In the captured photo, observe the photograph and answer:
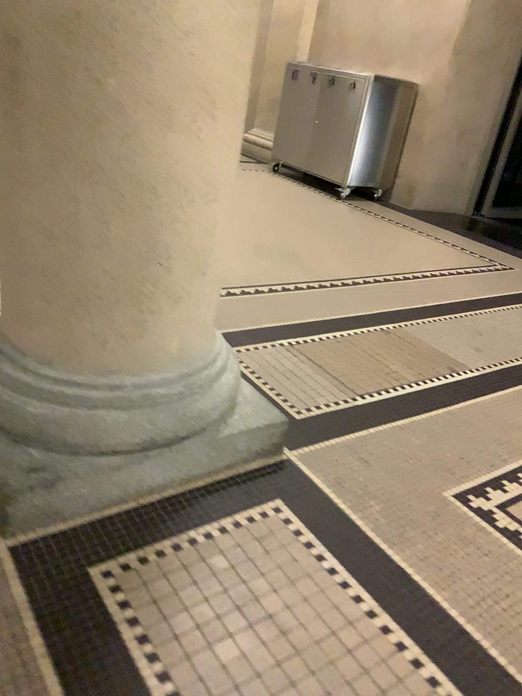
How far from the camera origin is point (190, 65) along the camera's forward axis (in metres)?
1.06

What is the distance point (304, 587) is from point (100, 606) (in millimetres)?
400

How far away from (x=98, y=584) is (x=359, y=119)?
179 inches

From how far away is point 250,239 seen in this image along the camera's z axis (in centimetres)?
346

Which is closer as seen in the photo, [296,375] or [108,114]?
[108,114]

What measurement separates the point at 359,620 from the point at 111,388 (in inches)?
27.4

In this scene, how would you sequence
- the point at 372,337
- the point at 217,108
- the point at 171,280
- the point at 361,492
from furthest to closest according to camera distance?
the point at 372,337
the point at 361,492
the point at 171,280
the point at 217,108

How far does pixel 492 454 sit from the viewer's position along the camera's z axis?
1.76 m

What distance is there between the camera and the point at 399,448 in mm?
1701

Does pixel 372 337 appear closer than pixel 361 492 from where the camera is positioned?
No

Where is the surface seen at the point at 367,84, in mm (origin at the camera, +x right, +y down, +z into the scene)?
(891, -2133, 4820)

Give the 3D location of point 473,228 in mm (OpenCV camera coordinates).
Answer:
(1769, -930, 4805)

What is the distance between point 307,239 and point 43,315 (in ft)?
8.61

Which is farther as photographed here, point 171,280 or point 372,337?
point 372,337

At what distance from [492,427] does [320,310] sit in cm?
96

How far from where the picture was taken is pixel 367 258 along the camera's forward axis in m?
3.53

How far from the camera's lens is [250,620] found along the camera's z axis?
1.09 metres

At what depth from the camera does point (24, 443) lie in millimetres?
1243

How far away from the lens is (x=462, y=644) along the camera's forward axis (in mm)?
1118

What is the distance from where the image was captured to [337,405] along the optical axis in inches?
73.4

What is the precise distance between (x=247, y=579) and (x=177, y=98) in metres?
0.95

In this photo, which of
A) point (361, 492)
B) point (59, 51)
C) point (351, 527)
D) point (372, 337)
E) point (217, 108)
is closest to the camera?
point (59, 51)

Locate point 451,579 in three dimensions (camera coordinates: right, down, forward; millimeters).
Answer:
(416, 520, 1260)
